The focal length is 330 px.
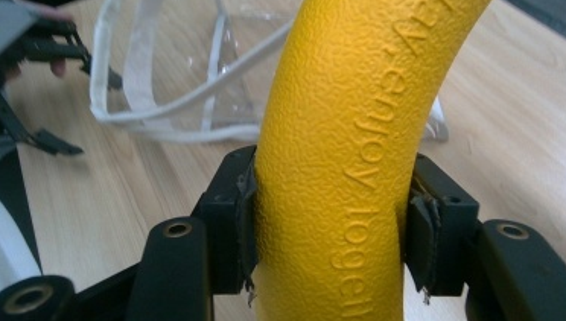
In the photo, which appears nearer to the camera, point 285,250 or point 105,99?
point 285,250

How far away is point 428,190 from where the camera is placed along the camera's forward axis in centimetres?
8.0

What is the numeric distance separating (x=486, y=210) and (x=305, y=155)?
27.3cm

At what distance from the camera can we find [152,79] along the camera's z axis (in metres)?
0.387

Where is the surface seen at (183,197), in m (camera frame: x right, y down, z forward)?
(-0.092, 0.034, 0.309)

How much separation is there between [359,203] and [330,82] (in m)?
0.027

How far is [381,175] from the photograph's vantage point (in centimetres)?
7.3

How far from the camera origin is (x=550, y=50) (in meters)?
0.367

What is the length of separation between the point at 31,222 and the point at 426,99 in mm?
364

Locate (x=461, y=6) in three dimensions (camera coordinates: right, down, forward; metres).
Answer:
(0.037, -0.032, 0.067)

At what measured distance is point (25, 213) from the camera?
0.318 meters

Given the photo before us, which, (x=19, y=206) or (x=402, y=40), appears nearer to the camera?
(x=402, y=40)

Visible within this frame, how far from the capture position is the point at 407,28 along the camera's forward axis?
0.216 feet

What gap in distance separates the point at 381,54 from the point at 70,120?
391 millimetres

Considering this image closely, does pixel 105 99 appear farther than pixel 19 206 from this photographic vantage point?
No

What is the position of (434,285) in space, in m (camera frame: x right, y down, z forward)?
(0.035, 0.029, 0.076)

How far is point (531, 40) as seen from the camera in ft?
1.236

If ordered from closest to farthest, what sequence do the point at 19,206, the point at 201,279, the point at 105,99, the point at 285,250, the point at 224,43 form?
1. the point at 201,279
2. the point at 285,250
3. the point at 105,99
4. the point at 19,206
5. the point at 224,43

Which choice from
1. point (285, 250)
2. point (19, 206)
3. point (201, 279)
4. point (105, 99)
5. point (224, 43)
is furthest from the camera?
point (224, 43)

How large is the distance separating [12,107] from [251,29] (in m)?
0.288

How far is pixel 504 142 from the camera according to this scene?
1.026 feet

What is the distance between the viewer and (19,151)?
0.350m
